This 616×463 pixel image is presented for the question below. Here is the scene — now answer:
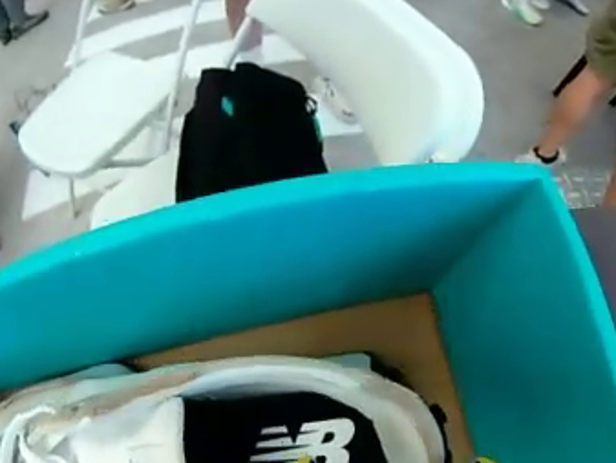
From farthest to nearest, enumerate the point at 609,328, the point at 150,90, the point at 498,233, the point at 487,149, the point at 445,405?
the point at 487,149 → the point at 150,90 → the point at 445,405 → the point at 498,233 → the point at 609,328

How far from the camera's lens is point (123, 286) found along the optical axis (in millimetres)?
128

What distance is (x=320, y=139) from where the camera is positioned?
593 mm

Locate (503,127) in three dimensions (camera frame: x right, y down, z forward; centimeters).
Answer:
(75.4, -46.0, 138.5)

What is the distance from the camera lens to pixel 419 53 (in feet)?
1.12

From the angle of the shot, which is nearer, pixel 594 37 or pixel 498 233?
pixel 498 233

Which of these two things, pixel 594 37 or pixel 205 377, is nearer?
pixel 205 377

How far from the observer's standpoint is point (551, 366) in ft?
0.39

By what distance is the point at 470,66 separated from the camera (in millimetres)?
328

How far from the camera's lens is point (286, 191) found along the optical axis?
111 millimetres

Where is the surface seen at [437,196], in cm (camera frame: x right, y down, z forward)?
(4.2, -1.2, 12.3)

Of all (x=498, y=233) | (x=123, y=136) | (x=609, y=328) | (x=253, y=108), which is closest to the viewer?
(x=609, y=328)

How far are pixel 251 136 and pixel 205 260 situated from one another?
0.37 meters

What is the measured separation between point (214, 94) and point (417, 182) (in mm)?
473

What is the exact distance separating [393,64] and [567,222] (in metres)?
0.31

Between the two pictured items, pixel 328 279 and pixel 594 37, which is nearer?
pixel 328 279

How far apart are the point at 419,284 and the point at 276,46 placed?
1.51 m

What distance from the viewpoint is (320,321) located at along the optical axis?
229 millimetres

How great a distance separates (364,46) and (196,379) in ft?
1.27

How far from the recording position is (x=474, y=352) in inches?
7.24

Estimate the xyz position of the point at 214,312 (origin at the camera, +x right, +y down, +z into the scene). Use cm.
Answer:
(-4.6, 3.7, 18.1)

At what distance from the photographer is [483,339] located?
0.17 metres

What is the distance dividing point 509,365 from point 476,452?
0.278 ft
